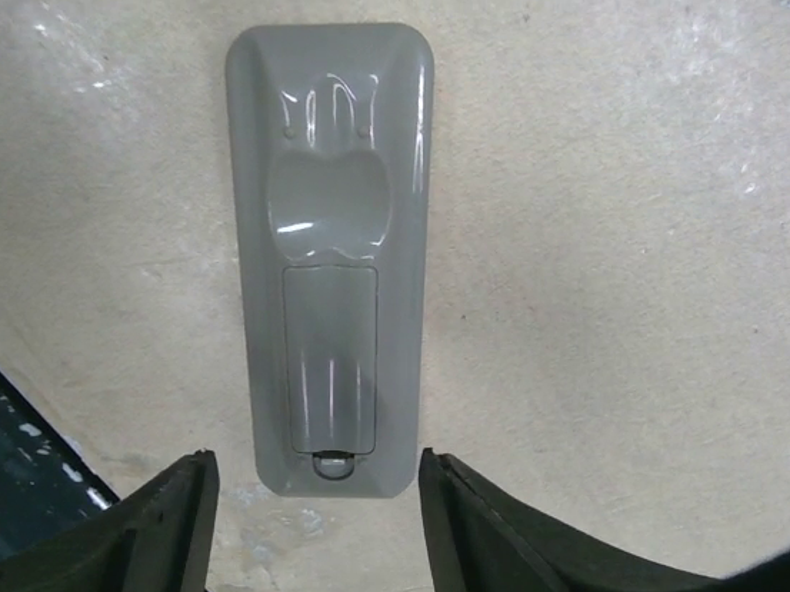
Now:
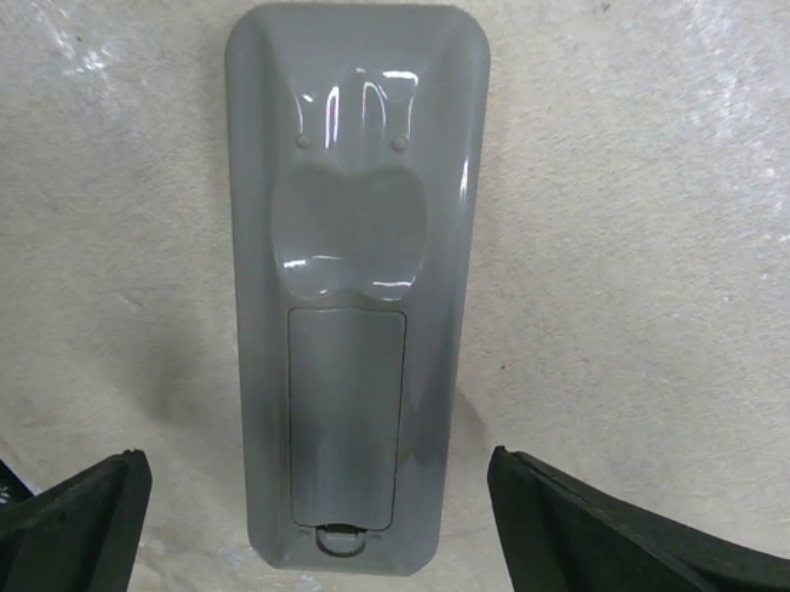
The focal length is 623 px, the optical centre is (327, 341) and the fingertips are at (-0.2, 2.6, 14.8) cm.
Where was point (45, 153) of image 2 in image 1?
[78, 152]
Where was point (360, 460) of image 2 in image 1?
[346, 392]
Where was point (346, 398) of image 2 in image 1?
[332, 340]
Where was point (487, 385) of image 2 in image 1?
[452, 332]
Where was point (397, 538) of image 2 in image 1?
[381, 460]
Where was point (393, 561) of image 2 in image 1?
[379, 481]
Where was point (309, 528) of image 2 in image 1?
[306, 455]
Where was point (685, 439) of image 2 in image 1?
[619, 373]
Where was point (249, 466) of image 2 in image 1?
[255, 410]
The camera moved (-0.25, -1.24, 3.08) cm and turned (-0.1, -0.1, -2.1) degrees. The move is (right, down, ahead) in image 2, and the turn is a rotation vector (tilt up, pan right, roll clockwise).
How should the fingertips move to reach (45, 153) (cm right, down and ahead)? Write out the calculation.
In image 1: (78, 152)
Lens distortion: small
With the camera's turn undone = (78, 152) rotated by (0.1, 0.1, 2.1) degrees = (86, 142)
Disparity in x = 86 - 45 = 41 px
Pixels from centre = 86 - 327 = -241 px
Depth = (focal length * move right - pixels from centre * move ahead) / disparity = (623 * (-0.25) - (-241) * 3.08) / 41 = (-155.75 - (-742.28)) / 41 = 586.53 / 41 = 14.3 cm
Right of the camera = (x - centre x) * depth / focal length = (45 - 327) * 14.3 / 623 = -6.5 cm
Down from the camera = (y - centre y) * depth / focal length = (153 - 341) * 14.3 / 623 = -4.3 cm
From the fingertips = (right, down, depth) - fingertips = (-6.5, -4.3, 14.3) - (-0.2, 2.6, 14.8) = (-6.3, -6.9, -0.5) cm
Between the fingers? no
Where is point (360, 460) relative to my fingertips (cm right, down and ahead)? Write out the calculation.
In image 1: (346, 392)
Lens distortion: small
With the camera's turn undone = (346, 392) rotated by (0.1, 0.1, 2.1) degrees = (345, 392)
Disparity in y = 392 - 460 = -68 px
Pixels from centre = 392 - 341 = 51 px
Depth = (focal length * move down - pixels from centre * move ahead) / disparity = (623 * (-1.24) - 51 * 3.08) / (-68) = (-772.52 - 157.08) / (-68) = -929.6 / (-68) = 13.7 cm
Right of the camera = (x - centre x) * depth / focal length = (360 - 327) * 13.7 / 623 = 0.7 cm
Down from the camera = (y - centre y) * depth / focal length = (460 - 341) * 13.7 / 623 = 2.6 cm
From the fingertips = (right, down, depth) - fingertips = (0.7, 2.6, 13.7) - (-0.2, 2.6, 14.8) = (0.9, 0.0, -1.1) cm
Between the fingers? yes
